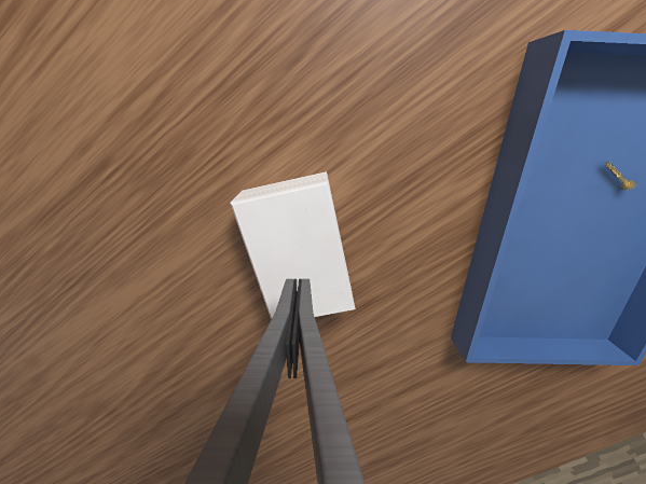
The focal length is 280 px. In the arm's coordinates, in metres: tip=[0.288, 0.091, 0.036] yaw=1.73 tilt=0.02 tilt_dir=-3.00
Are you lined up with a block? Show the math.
Block: pixel (296, 242)
Where the gripper would land: (301, 263)
Offset right in the picture ≈ -0.003 m
Offset up in the picture ≈ 0.014 m
Picture right, in the arm's axes = (cos(yaw), sin(yaw)) = (cos(1.73), sin(1.73)) = (-0.159, 0.987)
Picture up, in the arm's axes = (-sin(yaw), cos(yaw)) = (-0.987, -0.159)
Move = offset right × picture right + offset up × picture up = -0.003 × (-0.159, 0.987) + 0.014 × (-0.987, -0.159) = (-0.013, -0.005) m
Target = tip + move = (0.288, 0.091) + (-0.013, -0.005) = (0.275, 0.086) m
Length of the move = √((-0.013)² + (-0.005)²) = 0.014 m
Lined up (within 0.02 m)? 0.014 < 0.02, so yes
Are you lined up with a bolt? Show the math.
Bolt: pixel (623, 181)
Where the gripper would land: (301, 263)
Offset right in the picture ≈ 0.207 m
Offset up in the picture ≈ 0.045 m
Picture right, in the arm's axes = (cos(yaw), sin(yaw)) = (cos(1.73), sin(1.73)) = (-0.159, 0.987)
Picture up, in the arm's axes = (-sin(yaw), cos(yaw)) = (-0.987, -0.159)
Move = offset right × picture right + offset up × picture up = 0.207 × (-0.159, 0.987) + 0.045 × (-0.987, -0.159) = (-0.077, 0.197) m
Target = tip + move = (0.288, 0.091) + (-0.077, 0.197) = (0.211, 0.288) m
Length of the move = √((-0.077)² + 0.197²) = 0.212 m
Lined up (within 0.02 m)? 0.212 ≥ 0.02, so no
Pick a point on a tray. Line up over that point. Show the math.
Tray: pixel (574, 210)
Where the gripper would land: (301, 263)
Offset right in the picture ≈ 0.186 m
Offset up in the picture ≈ 0.024 m
Picture right, in the arm's axes = (cos(yaw), sin(yaw)) = (cos(1.73), sin(1.73)) = (-0.159, 0.987)
Picture up, in the arm's axes = (-sin(yaw), cos(yaw)) = (-0.987, -0.159)
Move = offset right × picture right + offset up × picture up = 0.186 × (-0.159, 0.987) + 0.024 × (-0.987, -0.159) = (-0.053, 0.180) m
Target = tip + move = (0.288, 0.091) + (-0.053, 0.180) = (0.235, 0.271) m
Length of the move = √((-0.053)² + 0.180²) = 0.188 m
Lined up to begin with (within 0.02 m)? 0.188 ≥ 0.02, so no
